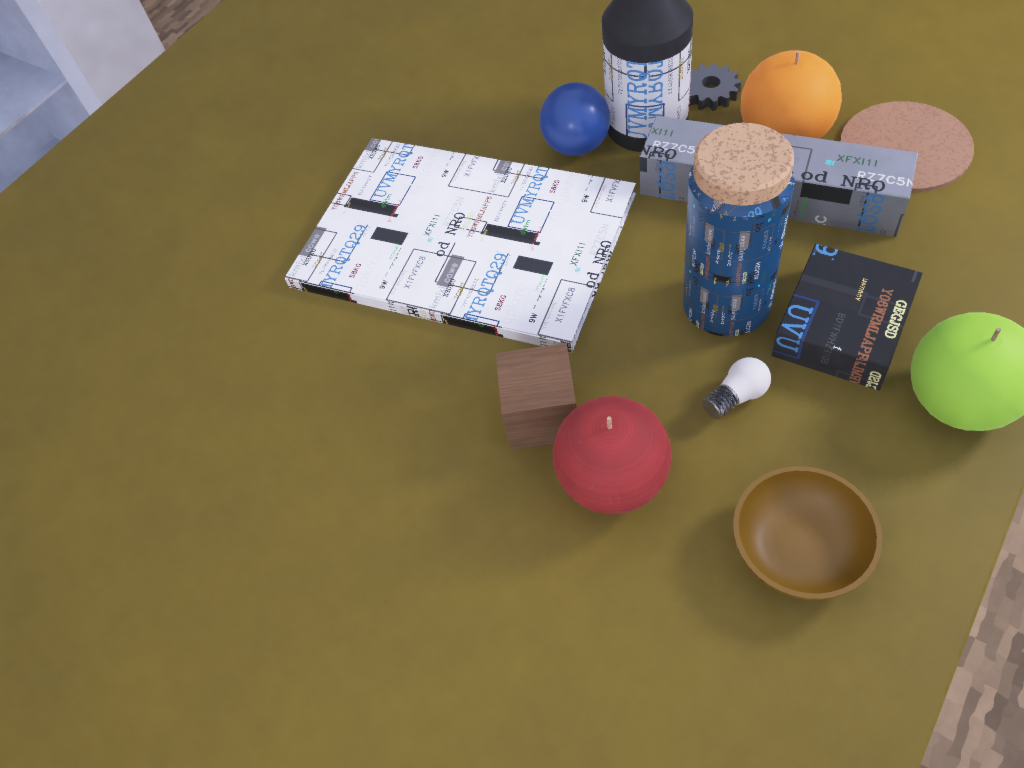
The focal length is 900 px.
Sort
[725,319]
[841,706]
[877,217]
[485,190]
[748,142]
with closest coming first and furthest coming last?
[841,706]
[748,142]
[725,319]
[877,217]
[485,190]

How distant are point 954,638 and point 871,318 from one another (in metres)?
0.203

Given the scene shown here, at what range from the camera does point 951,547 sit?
52.6 cm

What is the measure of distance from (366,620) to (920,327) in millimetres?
412

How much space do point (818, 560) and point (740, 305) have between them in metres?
0.169

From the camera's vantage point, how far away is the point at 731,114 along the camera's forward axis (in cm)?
74.5

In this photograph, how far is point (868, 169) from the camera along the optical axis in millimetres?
639

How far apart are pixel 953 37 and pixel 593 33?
1.005 feet

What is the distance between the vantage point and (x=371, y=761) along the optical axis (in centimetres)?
50.1

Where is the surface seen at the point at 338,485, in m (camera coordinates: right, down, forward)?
(-0.115, 0.067, 0.600)

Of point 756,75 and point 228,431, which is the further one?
point 756,75

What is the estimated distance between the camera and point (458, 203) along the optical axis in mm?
713

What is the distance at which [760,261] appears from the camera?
55.7 cm

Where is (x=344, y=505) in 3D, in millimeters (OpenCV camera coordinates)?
(-110, 80, 591)

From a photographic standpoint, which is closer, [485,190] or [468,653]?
[468,653]

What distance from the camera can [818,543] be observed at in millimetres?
533

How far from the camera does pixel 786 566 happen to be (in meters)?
0.528
